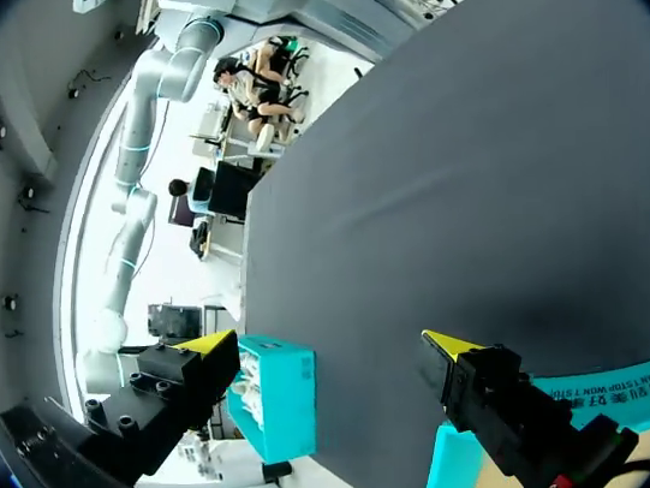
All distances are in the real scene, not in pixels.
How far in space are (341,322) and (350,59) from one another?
2562 millimetres

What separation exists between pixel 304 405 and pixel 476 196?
1.851 feet

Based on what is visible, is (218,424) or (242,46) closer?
(242,46)

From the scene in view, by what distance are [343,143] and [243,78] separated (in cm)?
272.1

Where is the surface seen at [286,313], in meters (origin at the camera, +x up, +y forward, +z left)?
(-0.200, 0.713, 0.112)

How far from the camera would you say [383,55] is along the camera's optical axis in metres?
0.70

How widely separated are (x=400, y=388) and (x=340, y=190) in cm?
42.7

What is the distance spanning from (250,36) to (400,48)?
47.1 centimetres

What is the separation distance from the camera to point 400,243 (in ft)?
1.33

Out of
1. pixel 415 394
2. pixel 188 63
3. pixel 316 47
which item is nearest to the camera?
pixel 415 394

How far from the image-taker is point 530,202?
0.756 feet

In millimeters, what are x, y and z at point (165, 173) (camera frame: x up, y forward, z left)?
(954, 2898, 2203)

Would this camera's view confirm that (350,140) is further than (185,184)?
No

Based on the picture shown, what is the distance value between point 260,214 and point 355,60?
197.7cm

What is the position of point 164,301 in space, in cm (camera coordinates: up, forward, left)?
(-70.8, 261.3, 197.7)

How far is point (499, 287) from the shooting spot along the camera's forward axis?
0.26 metres

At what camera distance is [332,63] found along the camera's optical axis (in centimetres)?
236.1

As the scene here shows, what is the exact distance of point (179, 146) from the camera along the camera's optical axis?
306.7 centimetres

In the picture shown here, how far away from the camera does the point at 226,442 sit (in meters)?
2.02

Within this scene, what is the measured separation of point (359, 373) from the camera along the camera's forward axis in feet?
1.43

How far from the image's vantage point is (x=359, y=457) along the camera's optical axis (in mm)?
381

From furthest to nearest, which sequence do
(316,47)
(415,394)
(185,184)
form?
(316,47) → (185,184) → (415,394)

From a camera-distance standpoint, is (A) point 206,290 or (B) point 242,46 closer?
(B) point 242,46
